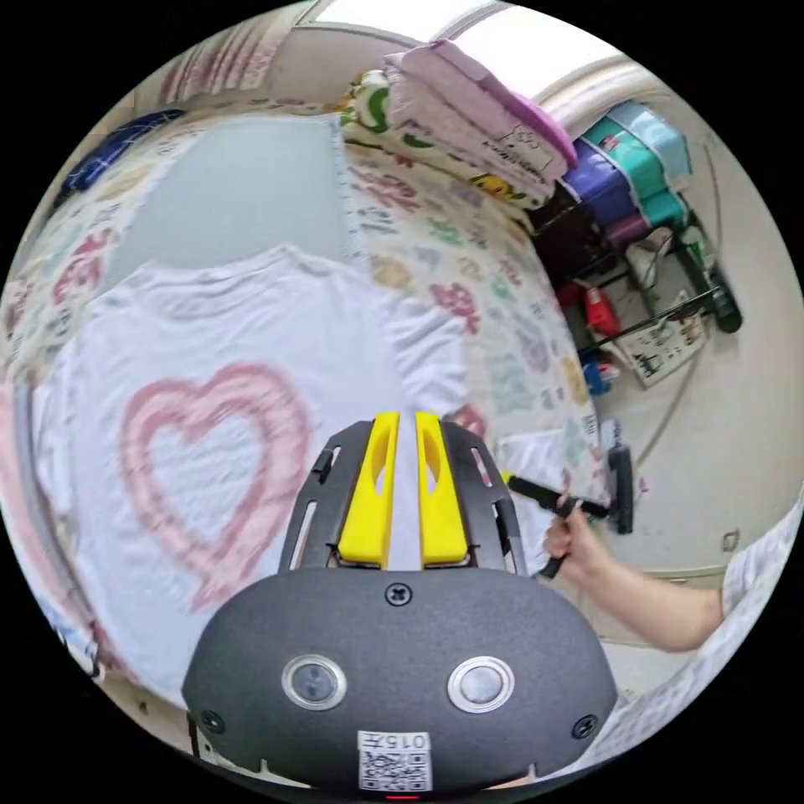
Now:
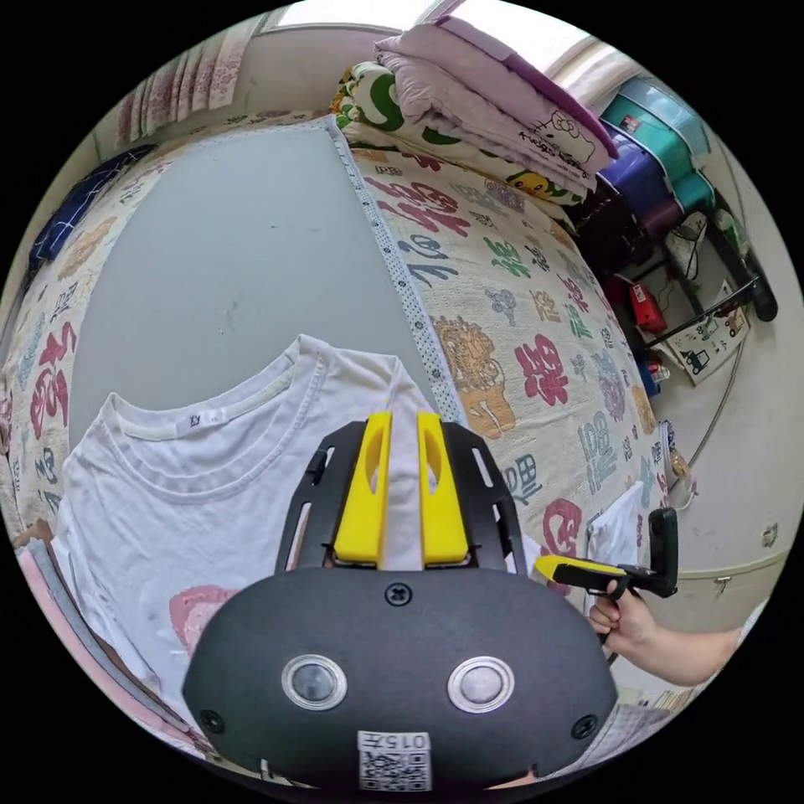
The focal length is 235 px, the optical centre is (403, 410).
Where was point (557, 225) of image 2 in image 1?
[513, 223]
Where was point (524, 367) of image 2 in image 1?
[437, 298]
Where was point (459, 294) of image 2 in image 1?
[393, 245]
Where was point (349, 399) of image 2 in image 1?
[301, 279]
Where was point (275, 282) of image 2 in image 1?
[271, 218]
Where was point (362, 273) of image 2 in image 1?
[327, 221]
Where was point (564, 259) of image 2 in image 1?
[509, 248]
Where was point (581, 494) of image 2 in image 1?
[488, 408]
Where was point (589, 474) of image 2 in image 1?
[498, 396]
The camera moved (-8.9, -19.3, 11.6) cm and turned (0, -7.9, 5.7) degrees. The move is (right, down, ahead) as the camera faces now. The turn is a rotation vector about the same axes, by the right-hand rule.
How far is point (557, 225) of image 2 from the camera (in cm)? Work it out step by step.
In image 1: (513, 223)
Lens distortion: too large to triangulate
Depth ~ 70.8 cm
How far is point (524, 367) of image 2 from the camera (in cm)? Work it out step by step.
In image 1: (437, 298)
Lens distortion: too large to triangulate
Depth ~ 37.4 cm
